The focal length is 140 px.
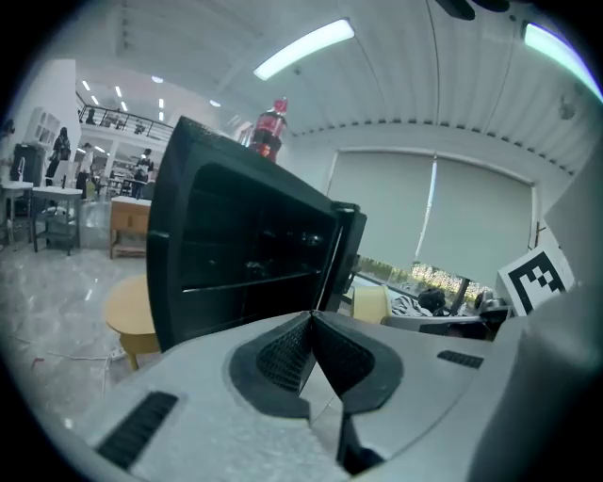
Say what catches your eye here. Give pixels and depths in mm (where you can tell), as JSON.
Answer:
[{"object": "red bottle", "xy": [268, 127], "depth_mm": 201}, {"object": "round wooden table", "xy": [127, 315]}]

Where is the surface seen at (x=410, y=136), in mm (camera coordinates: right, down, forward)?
(1593, -1589, 1562)

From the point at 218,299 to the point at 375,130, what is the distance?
2912mm

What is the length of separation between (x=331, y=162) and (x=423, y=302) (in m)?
2.652

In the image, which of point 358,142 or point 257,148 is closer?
point 257,148

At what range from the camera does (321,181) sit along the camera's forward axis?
2515mm

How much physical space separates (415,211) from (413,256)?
658mm

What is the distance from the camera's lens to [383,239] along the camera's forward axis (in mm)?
2012

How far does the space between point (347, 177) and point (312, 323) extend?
2.695 m

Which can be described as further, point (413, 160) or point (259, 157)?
point (413, 160)

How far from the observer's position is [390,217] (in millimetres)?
1962

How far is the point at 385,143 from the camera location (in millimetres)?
1815

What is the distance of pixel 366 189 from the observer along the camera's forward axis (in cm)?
217.9

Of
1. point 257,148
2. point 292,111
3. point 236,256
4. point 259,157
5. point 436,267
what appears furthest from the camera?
point 292,111

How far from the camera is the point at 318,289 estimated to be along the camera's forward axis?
38.0 centimetres

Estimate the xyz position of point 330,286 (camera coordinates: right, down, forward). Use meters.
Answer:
(0.069, 0.124, 0.372)

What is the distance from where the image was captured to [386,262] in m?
1.981

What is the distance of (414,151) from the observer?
1.661m
